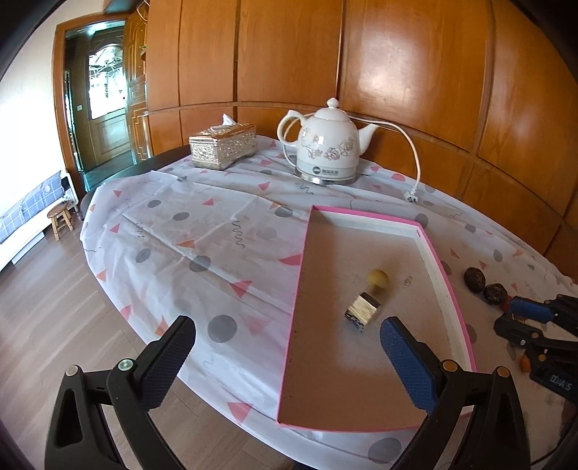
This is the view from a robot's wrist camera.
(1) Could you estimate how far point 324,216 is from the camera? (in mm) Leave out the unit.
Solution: 348
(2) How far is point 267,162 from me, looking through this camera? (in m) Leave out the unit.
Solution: 0.576
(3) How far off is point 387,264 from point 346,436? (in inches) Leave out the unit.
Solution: 8.9
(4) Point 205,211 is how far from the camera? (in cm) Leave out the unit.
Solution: 37.9
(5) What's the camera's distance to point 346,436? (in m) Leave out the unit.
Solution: 0.141
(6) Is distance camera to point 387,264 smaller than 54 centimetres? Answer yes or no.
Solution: Yes
